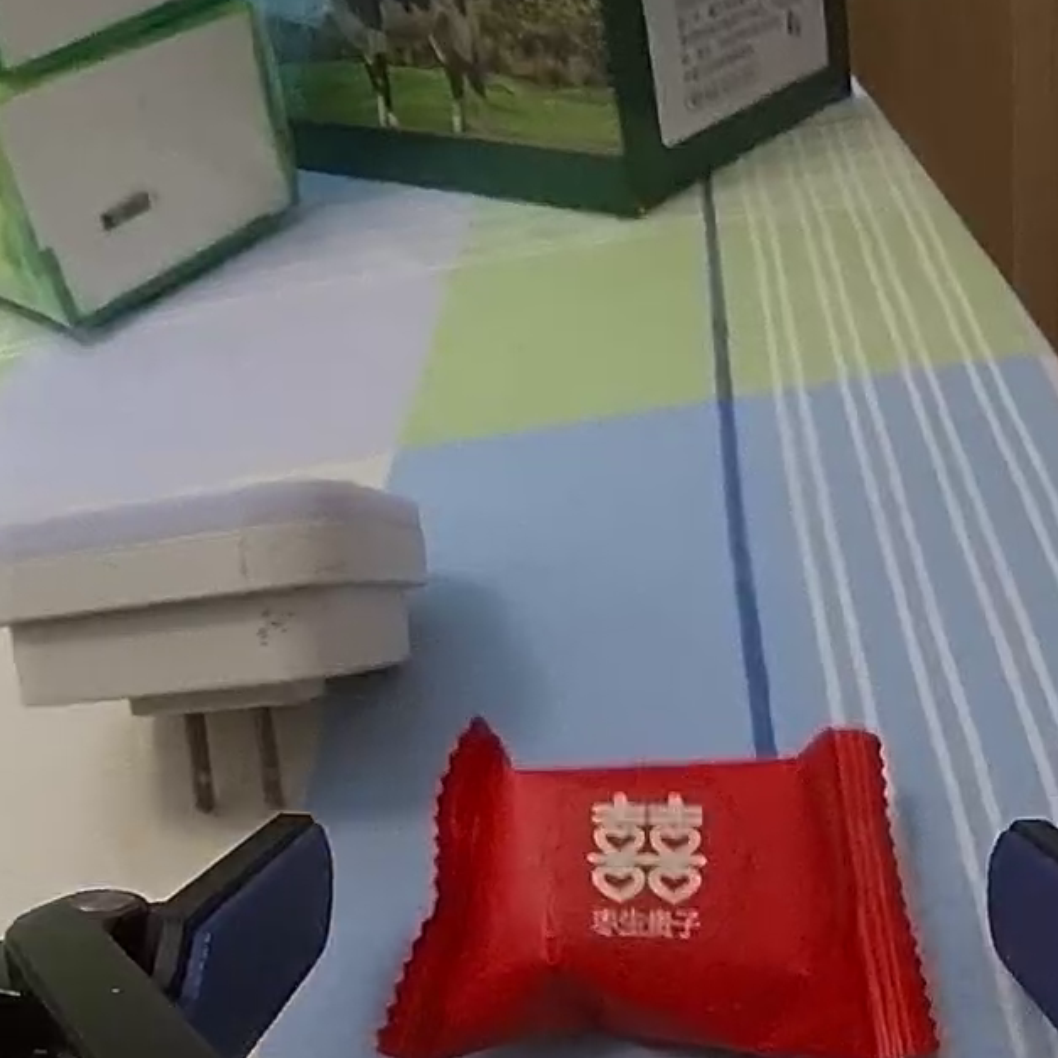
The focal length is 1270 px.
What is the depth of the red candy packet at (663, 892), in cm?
16.4
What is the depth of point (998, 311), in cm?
29.8
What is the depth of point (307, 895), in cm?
12.2
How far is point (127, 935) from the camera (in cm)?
9.2
